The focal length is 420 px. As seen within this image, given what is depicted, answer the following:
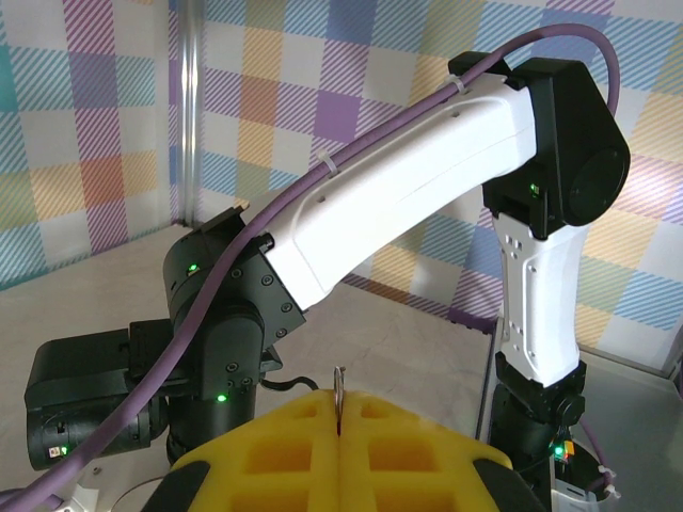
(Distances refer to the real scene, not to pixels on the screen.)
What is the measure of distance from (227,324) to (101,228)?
28.73 inches

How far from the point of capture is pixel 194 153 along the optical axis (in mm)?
942

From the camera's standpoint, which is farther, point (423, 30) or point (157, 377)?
point (423, 30)

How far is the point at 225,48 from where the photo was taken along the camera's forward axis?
2.780 ft

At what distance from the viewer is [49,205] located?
69.9cm

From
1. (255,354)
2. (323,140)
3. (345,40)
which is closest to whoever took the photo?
(255,354)

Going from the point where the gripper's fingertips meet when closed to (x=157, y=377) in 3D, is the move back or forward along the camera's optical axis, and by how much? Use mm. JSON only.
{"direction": "forward", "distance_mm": 105}

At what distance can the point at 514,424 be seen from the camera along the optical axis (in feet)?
1.56

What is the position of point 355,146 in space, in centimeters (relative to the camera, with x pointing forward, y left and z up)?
(25.0, -1.2, 6.6)

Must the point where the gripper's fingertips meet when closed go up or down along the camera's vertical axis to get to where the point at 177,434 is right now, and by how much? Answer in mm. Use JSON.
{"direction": "down", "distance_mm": 77}

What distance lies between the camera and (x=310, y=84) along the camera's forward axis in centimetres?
80.6

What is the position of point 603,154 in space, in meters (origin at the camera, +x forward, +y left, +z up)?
(0.272, -0.176, 0.068)

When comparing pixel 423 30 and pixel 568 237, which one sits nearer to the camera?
pixel 568 237

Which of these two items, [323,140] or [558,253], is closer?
[558,253]

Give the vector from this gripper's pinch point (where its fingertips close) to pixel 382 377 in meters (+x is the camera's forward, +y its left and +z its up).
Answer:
(0.507, -0.067, -0.136)

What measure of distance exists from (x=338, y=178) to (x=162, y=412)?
0.569 feet

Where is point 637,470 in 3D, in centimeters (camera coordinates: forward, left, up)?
(51.6, -37.6, -26.6)

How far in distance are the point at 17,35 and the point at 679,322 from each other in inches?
43.43

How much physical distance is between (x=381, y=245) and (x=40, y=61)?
66.1cm

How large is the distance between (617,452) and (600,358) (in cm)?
22.6

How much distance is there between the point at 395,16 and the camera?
0.70 meters

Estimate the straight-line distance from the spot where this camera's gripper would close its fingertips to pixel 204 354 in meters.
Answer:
0.14

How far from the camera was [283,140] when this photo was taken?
34.21 inches

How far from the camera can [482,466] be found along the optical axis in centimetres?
6.1

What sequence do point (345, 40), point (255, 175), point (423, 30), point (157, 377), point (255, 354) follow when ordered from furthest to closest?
point (255, 175) > point (345, 40) > point (423, 30) > point (255, 354) > point (157, 377)

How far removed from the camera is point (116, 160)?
0.80m

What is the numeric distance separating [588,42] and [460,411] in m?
0.55
